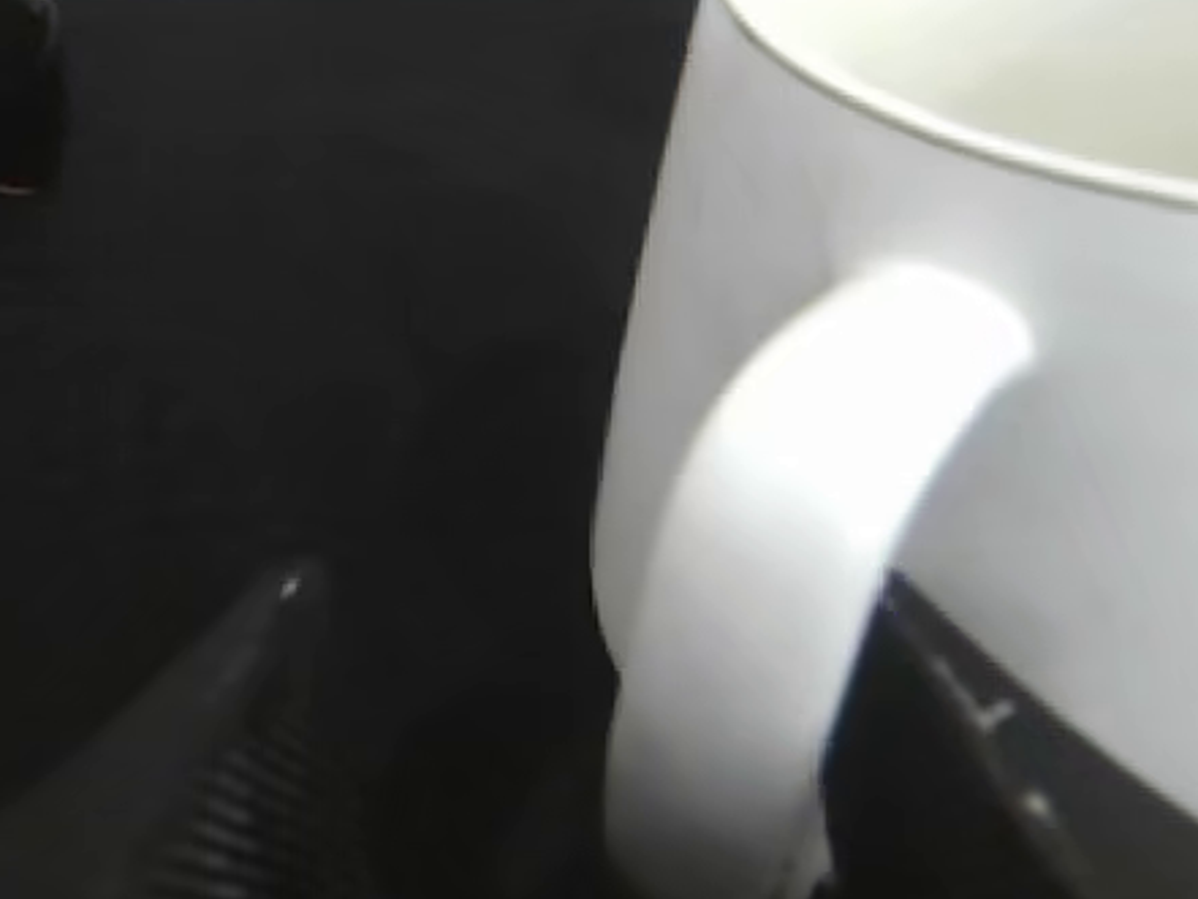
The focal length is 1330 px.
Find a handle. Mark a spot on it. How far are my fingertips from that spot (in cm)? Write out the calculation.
Where the fingertips would meet: at (576, 699), depth ≈ 12.0 cm
Handle: at (821, 446), depth ≈ 9.4 cm
Forward = object depth - fingertip depth = 9.4 - 12.0 = -2.6 cm
Right of the fingertips ≈ 1.7 cm
Down from the fingertips ≈ -2.5 cm
Straight-line distance = √(forward² + right² + down²) = √((-2.6)² + 1.7² + (-2.5)²) = 4.0 cm
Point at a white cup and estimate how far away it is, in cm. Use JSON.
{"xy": [1025, 308], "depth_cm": 10.5}
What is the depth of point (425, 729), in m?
0.142
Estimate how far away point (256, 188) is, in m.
0.242
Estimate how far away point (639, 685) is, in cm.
10.1
